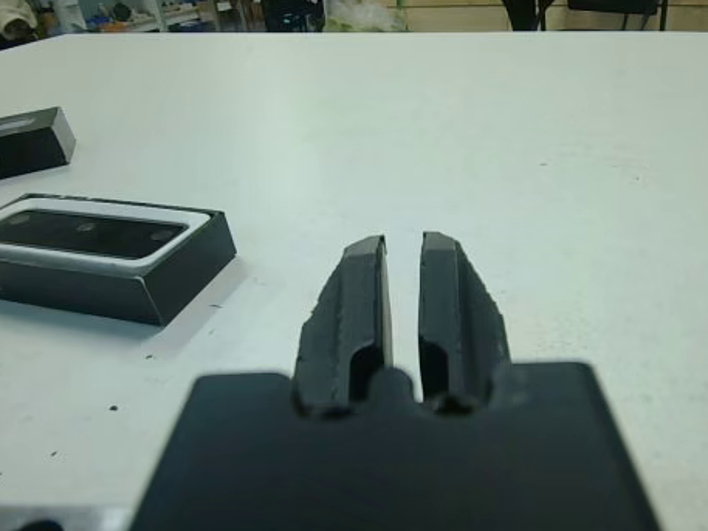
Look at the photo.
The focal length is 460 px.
Q1. Say the depth of the spot at (x=402, y=25). No need to be exact. Tell me briefly.
A1. Looks like 236 cm.

Q2. Say the depth of the spot at (x=649, y=127). No need to be exact. Tell me briefly.
A2. Looks like 28 cm.

Q3. Say the depth of the spot at (x=479, y=183). No need to be exact. Tell me briefly.
A3. Looks like 24 cm.

Q4. Say the depth of the spot at (x=591, y=2). No need to be exact. Tell me briefly.
A4. Looks like 195 cm.

Q5. Say the depth of the spot at (x=696, y=313). No need to be exact. Tell me briefly.
A5. Looks like 14 cm.

